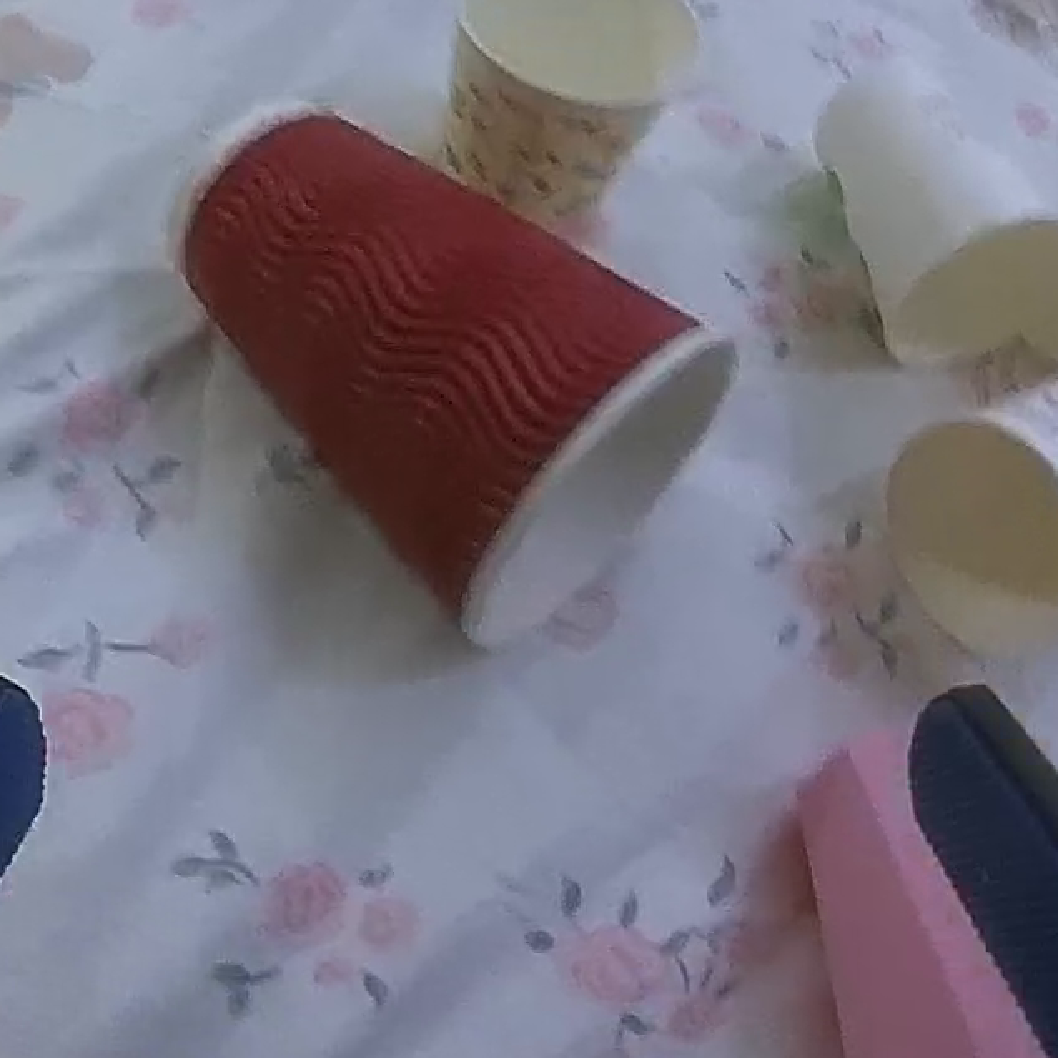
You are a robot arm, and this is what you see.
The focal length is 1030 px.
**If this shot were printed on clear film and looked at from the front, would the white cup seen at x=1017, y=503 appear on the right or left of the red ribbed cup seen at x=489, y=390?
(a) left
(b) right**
b

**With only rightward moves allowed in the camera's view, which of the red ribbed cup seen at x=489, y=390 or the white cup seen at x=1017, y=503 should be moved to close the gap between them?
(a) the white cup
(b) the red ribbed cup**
b

